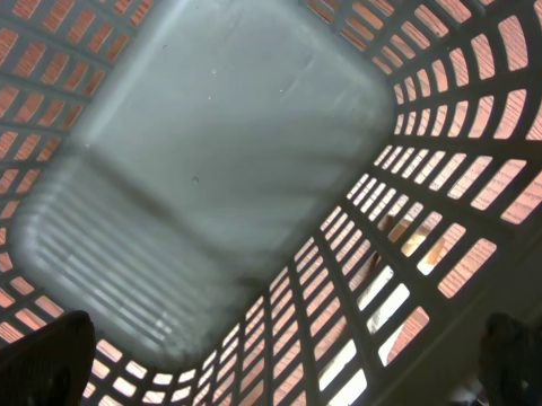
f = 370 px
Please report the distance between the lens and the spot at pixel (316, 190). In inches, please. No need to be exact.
14 in, roughly.
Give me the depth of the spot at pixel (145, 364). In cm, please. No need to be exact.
Its depth is about 37 cm.
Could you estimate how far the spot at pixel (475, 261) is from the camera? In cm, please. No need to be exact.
Looks like 14 cm.
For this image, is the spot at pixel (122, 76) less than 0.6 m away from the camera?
yes
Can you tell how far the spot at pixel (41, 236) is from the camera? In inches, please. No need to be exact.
The spot at pixel (41, 236) sits about 14 in away.
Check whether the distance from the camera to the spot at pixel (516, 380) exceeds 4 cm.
yes
